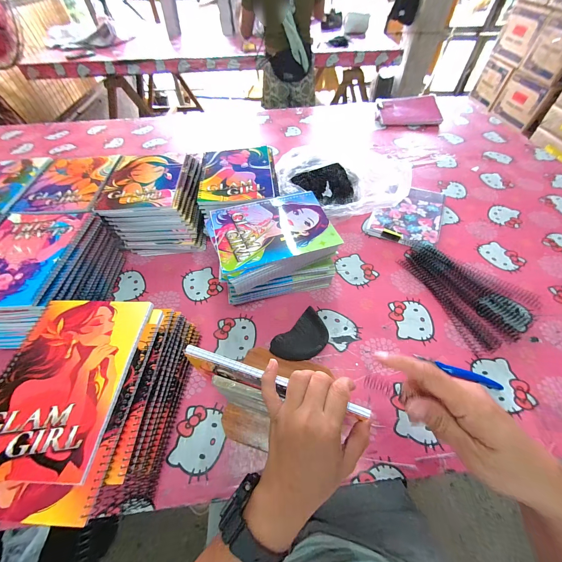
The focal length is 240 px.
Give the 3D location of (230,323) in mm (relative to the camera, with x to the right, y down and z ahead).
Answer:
(-93, 78, 451)

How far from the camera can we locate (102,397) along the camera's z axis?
0.273 meters

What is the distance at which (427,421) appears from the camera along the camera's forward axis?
0.197 metres

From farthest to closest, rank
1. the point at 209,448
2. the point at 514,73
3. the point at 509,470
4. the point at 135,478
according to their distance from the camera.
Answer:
the point at 514,73 > the point at 209,448 > the point at 135,478 > the point at 509,470

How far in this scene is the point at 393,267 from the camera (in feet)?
1.689

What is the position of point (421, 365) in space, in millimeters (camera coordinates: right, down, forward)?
(115, 69, 199)

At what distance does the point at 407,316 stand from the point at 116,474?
1.535ft

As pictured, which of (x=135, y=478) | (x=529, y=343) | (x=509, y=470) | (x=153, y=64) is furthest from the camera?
(x=153, y=64)

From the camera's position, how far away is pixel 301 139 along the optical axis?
86.2 centimetres

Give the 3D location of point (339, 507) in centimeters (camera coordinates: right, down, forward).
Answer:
(9.3, 36.2, 39.0)

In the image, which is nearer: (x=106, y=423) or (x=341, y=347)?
(x=106, y=423)

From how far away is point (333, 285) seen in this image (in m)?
0.492

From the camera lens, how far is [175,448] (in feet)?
1.119

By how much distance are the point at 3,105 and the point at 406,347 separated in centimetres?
227.5

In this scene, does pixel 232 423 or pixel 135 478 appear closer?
pixel 135 478

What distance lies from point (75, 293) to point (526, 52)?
2910mm

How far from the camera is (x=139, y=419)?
0.922 feet

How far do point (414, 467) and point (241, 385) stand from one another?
25.4 cm

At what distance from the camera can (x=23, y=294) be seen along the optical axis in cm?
35.0

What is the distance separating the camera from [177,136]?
90.4cm

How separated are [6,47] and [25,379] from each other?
212.9 centimetres

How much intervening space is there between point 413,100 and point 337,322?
1044 mm

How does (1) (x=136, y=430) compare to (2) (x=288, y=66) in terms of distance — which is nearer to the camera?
(1) (x=136, y=430)
